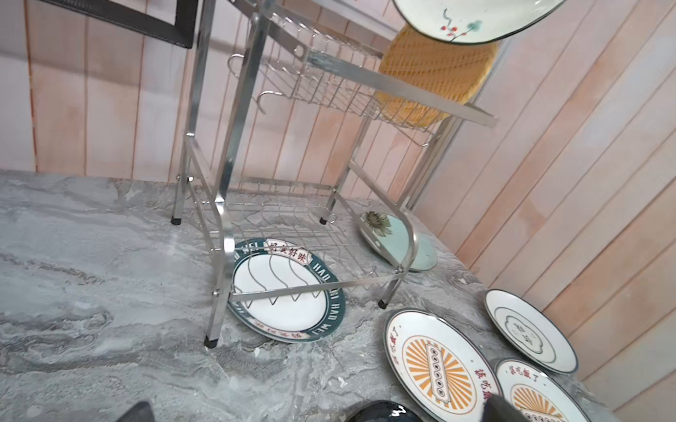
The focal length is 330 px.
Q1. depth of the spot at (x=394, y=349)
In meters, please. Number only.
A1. 0.494

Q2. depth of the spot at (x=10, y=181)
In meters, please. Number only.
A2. 0.454

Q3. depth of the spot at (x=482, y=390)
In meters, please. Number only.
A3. 0.508

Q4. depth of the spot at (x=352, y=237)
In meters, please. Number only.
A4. 0.734

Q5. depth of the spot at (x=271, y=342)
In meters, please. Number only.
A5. 0.426

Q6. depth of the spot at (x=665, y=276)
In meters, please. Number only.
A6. 0.648

